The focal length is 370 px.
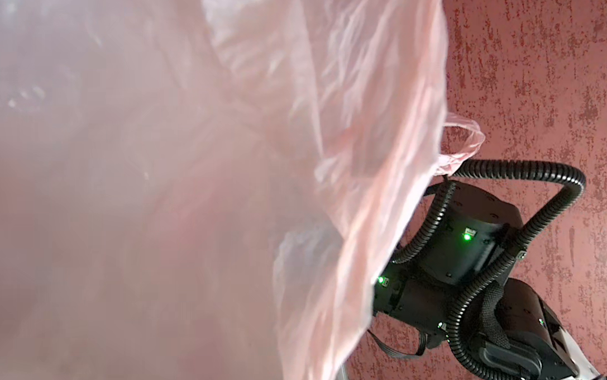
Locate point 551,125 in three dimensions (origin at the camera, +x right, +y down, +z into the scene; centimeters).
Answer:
(39.7, -9.3, 61.9)

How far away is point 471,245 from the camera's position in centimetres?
28.3

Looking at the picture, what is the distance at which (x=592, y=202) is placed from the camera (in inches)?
24.18

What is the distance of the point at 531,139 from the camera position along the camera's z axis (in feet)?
2.069

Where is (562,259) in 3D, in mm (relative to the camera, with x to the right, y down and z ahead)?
(440, 113, 640)

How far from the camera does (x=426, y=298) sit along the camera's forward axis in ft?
1.003

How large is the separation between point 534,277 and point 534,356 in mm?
433

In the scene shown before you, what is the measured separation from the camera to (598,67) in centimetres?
58.9

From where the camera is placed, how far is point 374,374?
79.2cm

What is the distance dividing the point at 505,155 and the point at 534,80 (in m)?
0.114

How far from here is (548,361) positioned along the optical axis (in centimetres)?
29.5

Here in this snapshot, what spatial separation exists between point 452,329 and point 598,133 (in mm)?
488

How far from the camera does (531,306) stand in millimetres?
322

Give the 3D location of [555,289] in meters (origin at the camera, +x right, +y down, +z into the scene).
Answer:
(0.438, 0.164, 0.649)

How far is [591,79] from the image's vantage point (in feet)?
1.947
